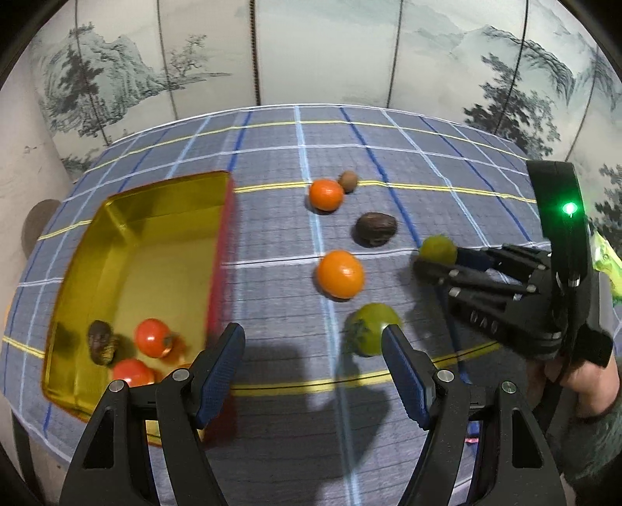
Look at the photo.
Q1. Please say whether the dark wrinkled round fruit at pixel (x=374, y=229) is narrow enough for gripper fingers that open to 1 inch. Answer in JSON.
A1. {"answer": false}

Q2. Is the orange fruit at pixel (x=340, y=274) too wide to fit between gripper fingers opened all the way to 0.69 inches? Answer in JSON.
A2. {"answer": true}

